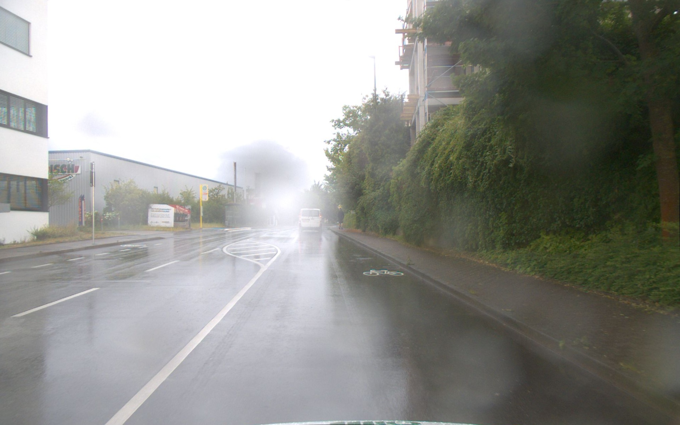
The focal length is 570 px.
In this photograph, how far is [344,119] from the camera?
5543cm

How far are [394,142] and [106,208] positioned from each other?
24.6 metres

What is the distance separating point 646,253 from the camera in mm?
8546

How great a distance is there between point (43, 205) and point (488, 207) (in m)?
24.5

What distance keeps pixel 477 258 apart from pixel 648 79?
8.45 metres

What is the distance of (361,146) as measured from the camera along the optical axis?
38.9m

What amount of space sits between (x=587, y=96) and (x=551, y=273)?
351 cm

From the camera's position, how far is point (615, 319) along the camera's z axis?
23.3ft

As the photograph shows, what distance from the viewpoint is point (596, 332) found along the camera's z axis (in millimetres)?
6468

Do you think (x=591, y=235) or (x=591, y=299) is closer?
(x=591, y=299)

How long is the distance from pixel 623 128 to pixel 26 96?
27.6 metres

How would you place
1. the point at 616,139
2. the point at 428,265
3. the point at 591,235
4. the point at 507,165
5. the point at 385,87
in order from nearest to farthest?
the point at 616,139 → the point at 591,235 → the point at 507,165 → the point at 428,265 → the point at 385,87

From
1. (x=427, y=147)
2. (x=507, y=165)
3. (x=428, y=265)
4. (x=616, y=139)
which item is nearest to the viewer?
(x=616, y=139)

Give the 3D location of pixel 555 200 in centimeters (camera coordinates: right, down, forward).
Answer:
(461, -17, 1258)

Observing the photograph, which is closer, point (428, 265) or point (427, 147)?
point (428, 265)

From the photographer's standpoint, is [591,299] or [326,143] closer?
[591,299]

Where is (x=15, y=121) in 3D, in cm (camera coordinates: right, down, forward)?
(-1603, -404, 2776)

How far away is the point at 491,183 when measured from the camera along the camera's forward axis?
14.7m

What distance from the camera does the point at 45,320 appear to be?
2982 centimetres

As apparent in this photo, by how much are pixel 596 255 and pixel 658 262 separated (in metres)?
1.47

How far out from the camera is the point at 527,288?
1007cm

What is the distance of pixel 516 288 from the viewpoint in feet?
32.7

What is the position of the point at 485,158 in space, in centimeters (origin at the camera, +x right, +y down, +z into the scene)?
(345, -119, 1409)
